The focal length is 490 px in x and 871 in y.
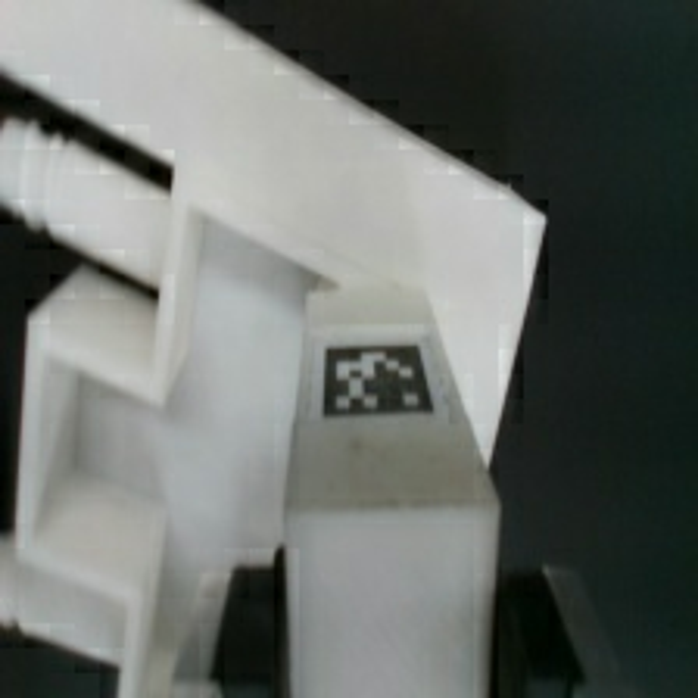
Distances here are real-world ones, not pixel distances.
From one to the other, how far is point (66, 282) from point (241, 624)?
0.110 metres

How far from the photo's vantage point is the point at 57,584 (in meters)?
0.153

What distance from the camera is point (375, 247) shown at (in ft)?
0.416

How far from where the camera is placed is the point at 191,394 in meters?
0.159

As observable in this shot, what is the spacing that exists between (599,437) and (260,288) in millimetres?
118

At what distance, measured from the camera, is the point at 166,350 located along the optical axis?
0.426ft

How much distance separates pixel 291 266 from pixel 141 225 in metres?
0.043

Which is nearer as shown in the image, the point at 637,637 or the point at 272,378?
the point at 272,378

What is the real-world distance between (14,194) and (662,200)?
19.1 centimetres

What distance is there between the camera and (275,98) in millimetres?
119

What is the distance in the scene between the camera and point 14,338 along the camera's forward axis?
0.153 meters

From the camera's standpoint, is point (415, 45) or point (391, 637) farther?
point (415, 45)

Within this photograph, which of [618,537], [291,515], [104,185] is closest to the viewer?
[291,515]

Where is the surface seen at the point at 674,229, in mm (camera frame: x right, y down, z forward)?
(103, -21, 159)

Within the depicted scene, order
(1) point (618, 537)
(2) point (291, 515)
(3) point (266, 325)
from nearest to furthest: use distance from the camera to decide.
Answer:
(2) point (291, 515) → (3) point (266, 325) → (1) point (618, 537)

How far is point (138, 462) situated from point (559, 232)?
0.467ft

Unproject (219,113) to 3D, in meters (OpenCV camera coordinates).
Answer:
(-0.033, -0.031, 0.120)

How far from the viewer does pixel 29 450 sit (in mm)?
134

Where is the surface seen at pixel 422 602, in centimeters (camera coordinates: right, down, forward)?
(1.0, 2.0, 6.9)

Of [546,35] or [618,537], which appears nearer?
[546,35]

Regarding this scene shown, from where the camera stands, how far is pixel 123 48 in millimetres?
116

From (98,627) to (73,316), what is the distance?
0.058 meters

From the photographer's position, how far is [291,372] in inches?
6.28
